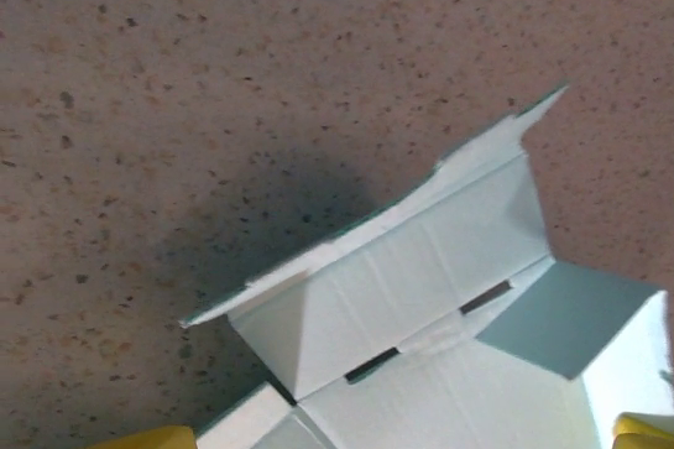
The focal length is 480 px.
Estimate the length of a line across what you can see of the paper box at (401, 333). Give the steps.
Actual size ≈ 13.2 cm
Opposite edges: (239, 333), (664, 333)
Size in the image = 664 - 239 = 425 px
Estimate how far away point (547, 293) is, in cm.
15.7
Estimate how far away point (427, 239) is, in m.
0.15
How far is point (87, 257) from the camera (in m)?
0.14
